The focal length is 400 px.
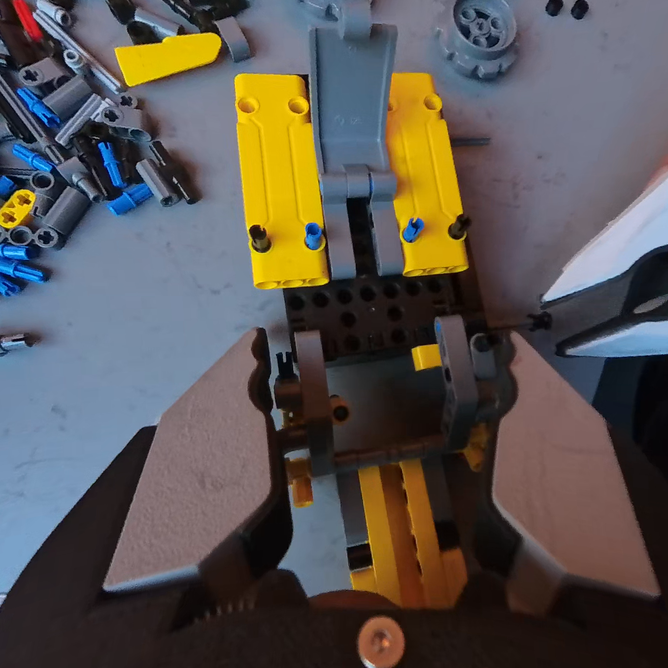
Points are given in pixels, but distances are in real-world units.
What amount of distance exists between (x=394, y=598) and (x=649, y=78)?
0.890 feet

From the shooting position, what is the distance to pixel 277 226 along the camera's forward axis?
0.435ft

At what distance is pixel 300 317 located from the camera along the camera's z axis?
0.441 ft

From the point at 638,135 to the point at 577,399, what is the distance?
0.181 meters

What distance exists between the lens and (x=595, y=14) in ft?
0.660

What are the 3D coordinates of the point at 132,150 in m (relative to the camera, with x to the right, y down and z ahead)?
(-0.074, -0.069, 0.171)

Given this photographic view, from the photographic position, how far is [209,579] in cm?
6.1

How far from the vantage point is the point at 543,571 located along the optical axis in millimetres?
56

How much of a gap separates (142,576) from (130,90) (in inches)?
7.10

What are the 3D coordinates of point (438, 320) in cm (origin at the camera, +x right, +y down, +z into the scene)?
(3.6, -0.3, 12.8)

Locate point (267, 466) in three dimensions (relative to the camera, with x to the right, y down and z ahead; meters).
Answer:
(-0.012, 0.027, 0.079)

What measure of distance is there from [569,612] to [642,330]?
4.49 inches

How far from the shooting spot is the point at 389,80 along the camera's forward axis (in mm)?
124

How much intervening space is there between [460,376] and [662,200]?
0.093 m

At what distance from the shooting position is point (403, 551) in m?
0.125

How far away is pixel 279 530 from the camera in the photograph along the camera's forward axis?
0.238 ft

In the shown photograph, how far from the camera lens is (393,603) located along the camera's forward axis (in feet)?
0.387
